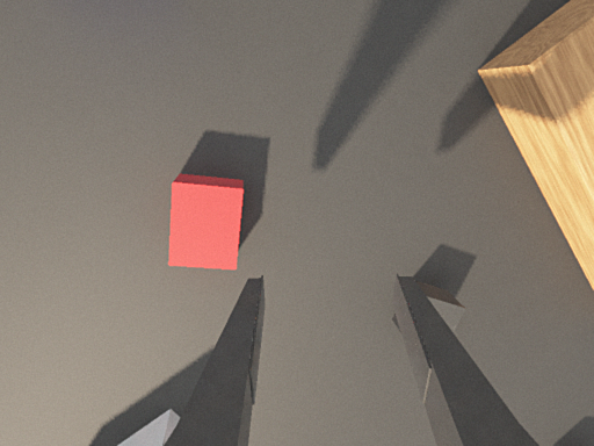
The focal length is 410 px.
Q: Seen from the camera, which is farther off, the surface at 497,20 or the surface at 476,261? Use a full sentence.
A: Looking at the surface at 497,20 and the surface at 476,261, the one further back is the surface at 476,261.
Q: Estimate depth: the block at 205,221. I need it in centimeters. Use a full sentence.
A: The picture puts the block at 205,221 at a depth of 16.6cm.
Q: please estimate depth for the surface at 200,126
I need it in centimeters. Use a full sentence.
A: The range from the camera to the surface at 200,126 is 17.3cm.
